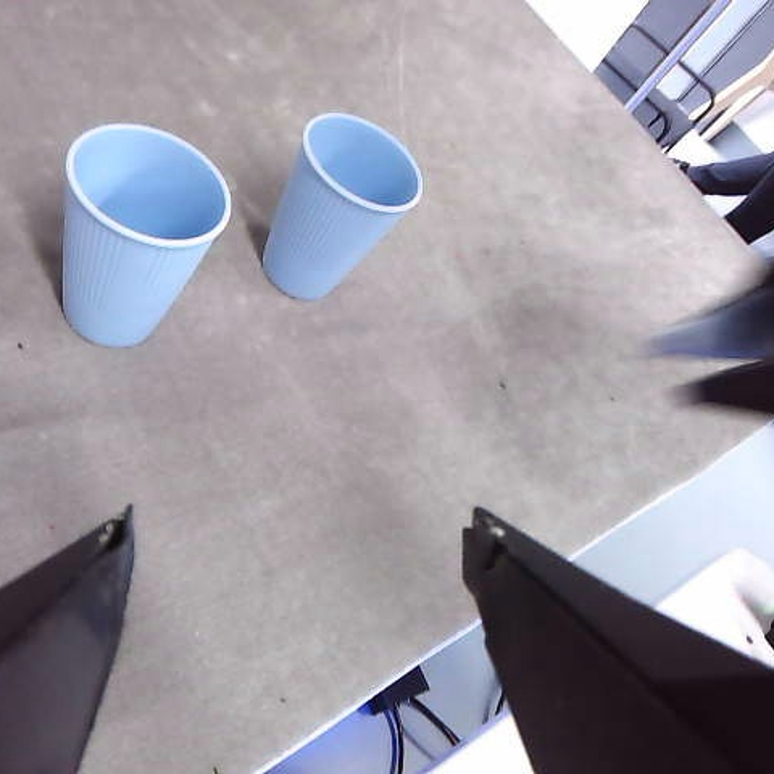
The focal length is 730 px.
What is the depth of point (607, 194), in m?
0.794
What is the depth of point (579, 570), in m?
0.105
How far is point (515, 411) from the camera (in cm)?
55.0
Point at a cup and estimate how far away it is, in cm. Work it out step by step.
Pixel: (147, 200)
Opposite edges: (142, 339), (150, 128)
Span in pixels = √((150 − 142)² + (339 − 128)²) = 211 px
Actual span ≈ 11.7 cm
Depth = focal length × actual span / span in pixels = 730 × 11.7 / 211 = 40.5 cm
